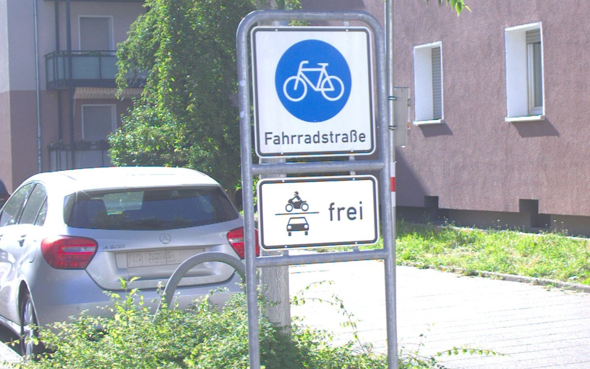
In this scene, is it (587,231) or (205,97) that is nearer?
(587,231)

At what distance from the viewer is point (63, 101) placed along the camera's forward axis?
43892 mm

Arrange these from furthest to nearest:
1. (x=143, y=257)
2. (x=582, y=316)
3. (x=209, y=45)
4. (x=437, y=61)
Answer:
(x=209, y=45), (x=437, y=61), (x=582, y=316), (x=143, y=257)

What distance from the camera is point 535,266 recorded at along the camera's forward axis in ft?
51.5

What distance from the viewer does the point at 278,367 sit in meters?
6.99

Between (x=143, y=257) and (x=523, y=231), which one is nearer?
(x=143, y=257)

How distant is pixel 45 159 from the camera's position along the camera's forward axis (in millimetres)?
43699

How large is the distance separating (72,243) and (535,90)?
12.8 m

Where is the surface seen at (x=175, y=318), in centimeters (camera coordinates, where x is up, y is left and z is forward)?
(-77, 69, 803)

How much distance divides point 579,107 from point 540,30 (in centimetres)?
192

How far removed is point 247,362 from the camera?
7250 mm

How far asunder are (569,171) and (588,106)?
3.55 feet

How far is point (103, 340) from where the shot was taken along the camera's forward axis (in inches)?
331

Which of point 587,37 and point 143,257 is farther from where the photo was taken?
point 587,37

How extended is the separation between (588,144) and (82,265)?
11.4 meters

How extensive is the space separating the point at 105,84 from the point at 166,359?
36304 mm

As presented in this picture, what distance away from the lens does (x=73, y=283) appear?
9458 mm

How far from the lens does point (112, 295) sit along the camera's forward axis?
9.41m

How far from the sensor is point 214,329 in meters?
8.05

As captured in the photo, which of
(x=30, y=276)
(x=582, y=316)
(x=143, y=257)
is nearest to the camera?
(x=143, y=257)

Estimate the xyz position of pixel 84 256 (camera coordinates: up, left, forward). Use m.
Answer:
(-0.49, 1.44, 9.51)

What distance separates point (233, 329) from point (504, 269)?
25.0ft

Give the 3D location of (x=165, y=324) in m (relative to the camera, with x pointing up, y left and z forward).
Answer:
(-0.80, 0.75, 7.98)
